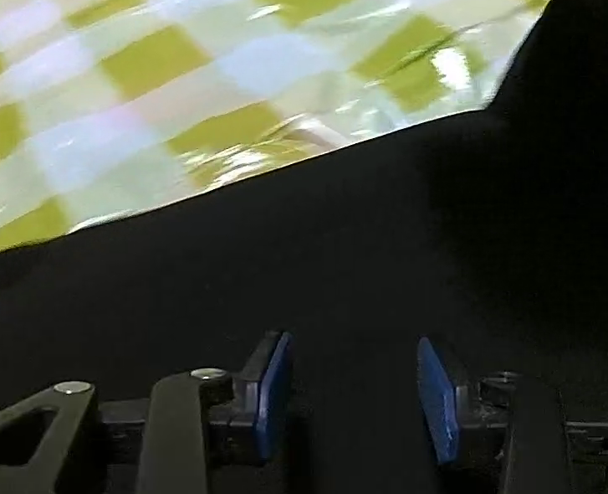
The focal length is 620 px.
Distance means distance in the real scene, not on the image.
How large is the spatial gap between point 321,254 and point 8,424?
5.53 inches

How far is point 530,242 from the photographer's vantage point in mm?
201

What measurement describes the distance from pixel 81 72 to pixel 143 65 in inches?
1.70

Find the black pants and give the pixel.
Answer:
(266, 256)

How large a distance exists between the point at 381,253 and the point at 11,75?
0.981 feet

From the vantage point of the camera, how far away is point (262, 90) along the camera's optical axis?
31.4 centimetres

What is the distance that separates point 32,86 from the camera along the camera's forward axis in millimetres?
355

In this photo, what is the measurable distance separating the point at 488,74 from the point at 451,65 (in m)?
0.021

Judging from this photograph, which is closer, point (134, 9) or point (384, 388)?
point (384, 388)

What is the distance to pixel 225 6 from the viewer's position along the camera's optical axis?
15.25 inches

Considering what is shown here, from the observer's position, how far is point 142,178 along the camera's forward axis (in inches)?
10.78

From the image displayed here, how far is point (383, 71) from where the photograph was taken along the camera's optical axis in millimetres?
314

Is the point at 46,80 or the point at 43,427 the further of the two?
the point at 46,80

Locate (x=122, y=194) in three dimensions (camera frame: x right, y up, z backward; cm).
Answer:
(-8.1, 2.2, -26.9)

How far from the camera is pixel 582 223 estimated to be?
19.9 centimetres

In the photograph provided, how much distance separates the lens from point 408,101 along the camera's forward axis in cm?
29.4

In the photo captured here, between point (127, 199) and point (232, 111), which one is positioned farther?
point (232, 111)

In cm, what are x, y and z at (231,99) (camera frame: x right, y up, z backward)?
(-3.8, 7.5, -31.1)

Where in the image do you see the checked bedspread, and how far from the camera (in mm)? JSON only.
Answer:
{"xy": [115, 22], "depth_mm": 395}
